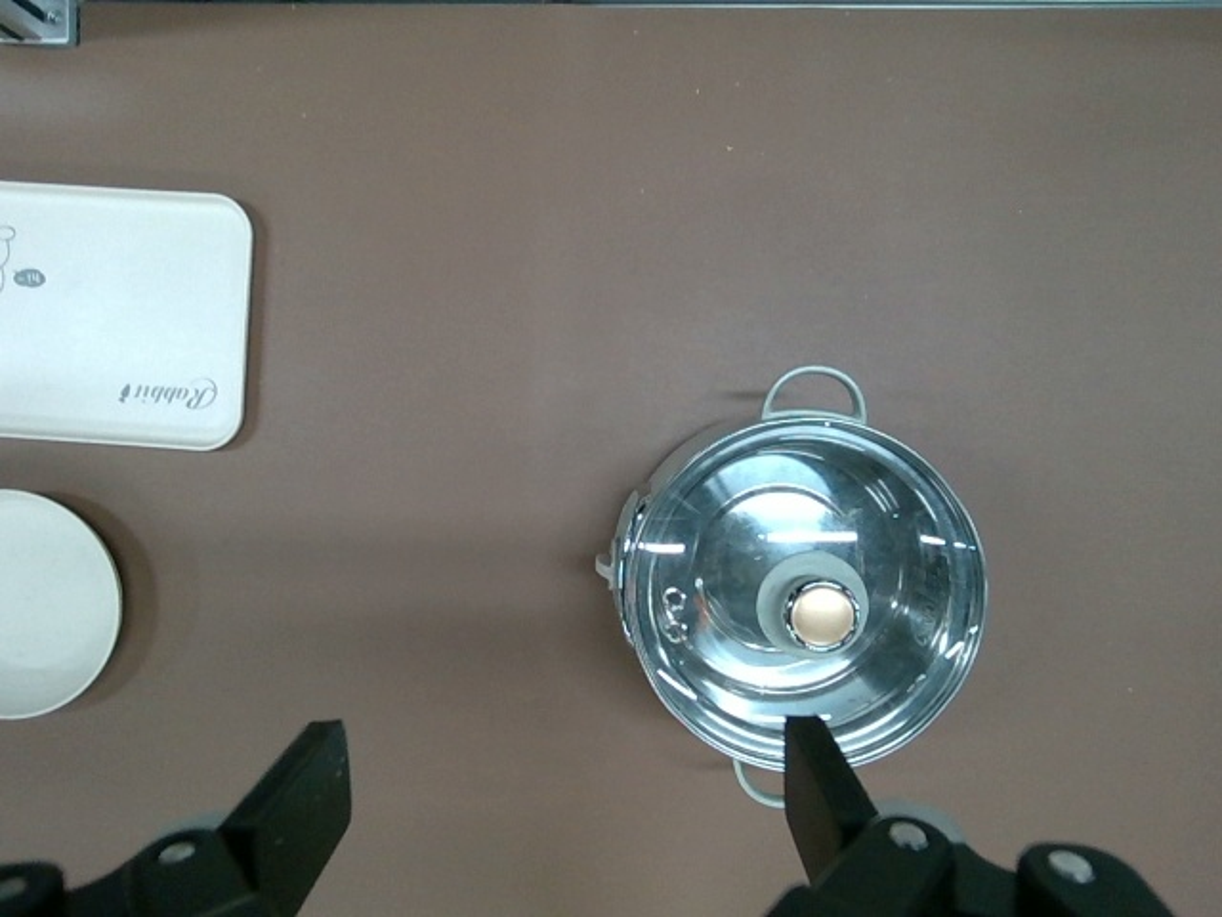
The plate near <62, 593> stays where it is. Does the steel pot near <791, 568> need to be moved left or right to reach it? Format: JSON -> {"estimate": "left"}
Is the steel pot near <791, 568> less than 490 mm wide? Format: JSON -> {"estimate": true}
